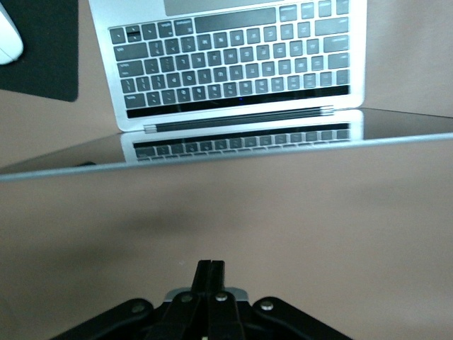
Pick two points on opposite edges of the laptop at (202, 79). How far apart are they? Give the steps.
Actual size ≈ 30.7 cm
Opposite edges: (107, 79), (364, 79)
Apparent size = 364 − 107 = 257 px
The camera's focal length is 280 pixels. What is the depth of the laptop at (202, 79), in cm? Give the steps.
Distance from the camera = focal length × actual size / apparent size = 280 × 30.7 / 257 = 33.4 cm
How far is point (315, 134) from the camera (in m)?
0.303
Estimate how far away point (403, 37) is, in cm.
30.9
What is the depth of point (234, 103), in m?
0.333
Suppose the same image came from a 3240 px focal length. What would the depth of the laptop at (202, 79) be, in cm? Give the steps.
Distance from the camera = focal length × actual size / apparent size = 3240 × 30.7 / 257 = 387.0 cm
